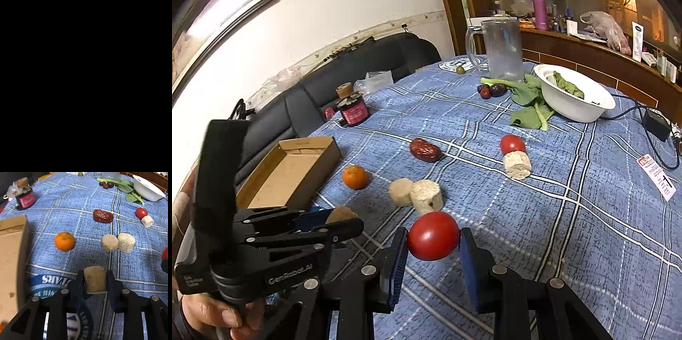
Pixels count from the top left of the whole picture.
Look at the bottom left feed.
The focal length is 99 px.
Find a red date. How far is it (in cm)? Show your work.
Pixel: (103, 216)
Edges: (93, 214), (113, 220)
Size in pixels = √((113 − 93)² + (220 − 214)²) = 21 px
Physical size ≈ 4.3 cm
Depth = focal length × physical size ÷ size in pixels = 99 × 4.3 ÷ 21 = 20.3 cm
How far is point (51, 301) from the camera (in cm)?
6.4
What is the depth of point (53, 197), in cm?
24.9
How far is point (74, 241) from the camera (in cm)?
15.9
